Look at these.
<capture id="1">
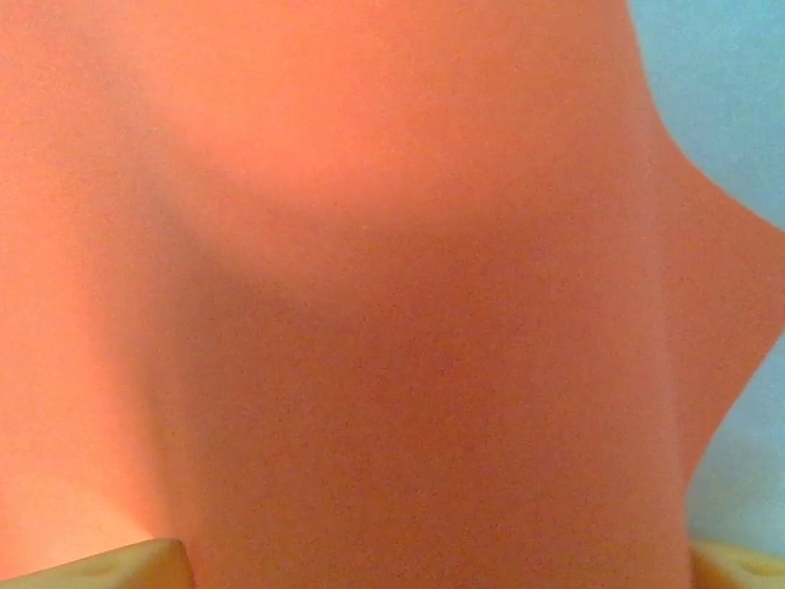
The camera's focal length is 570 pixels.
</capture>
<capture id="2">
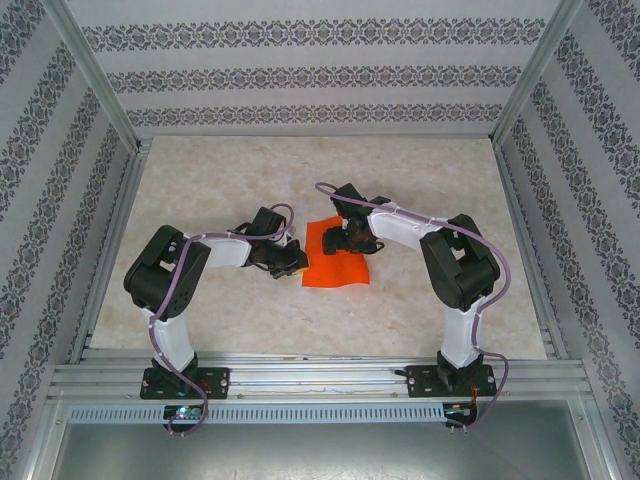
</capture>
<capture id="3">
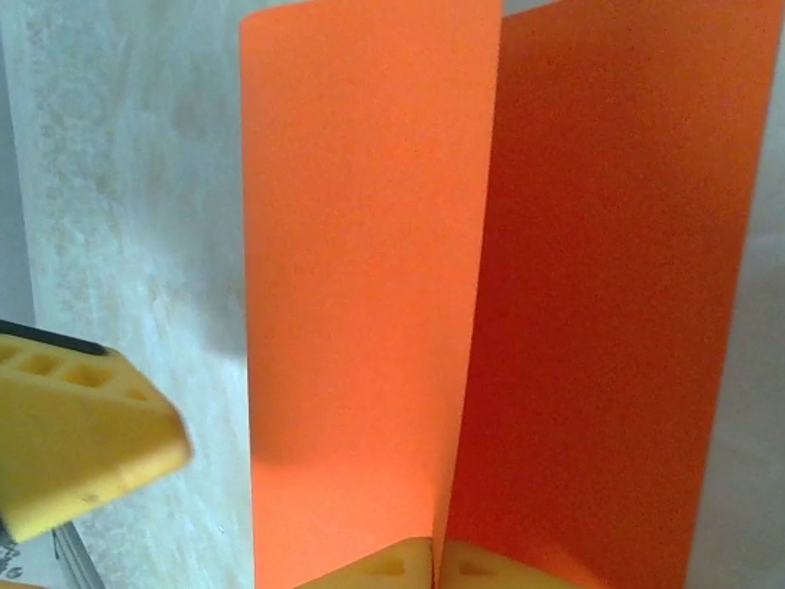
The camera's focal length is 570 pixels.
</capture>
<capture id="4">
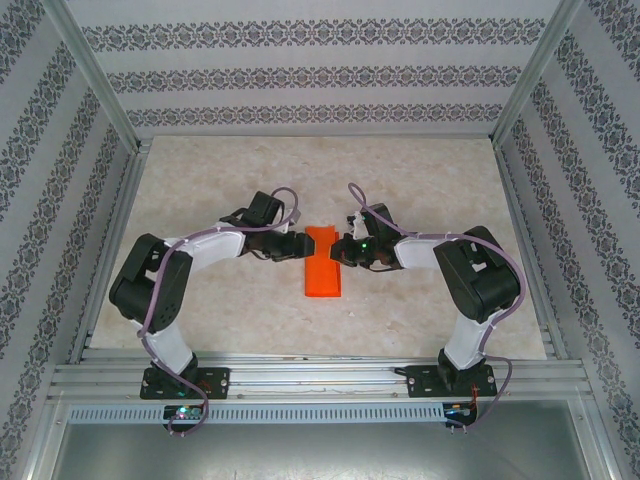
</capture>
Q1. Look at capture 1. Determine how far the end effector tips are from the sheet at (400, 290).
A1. 1.8 in in a straight line.

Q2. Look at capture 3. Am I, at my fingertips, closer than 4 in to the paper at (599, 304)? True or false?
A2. True.

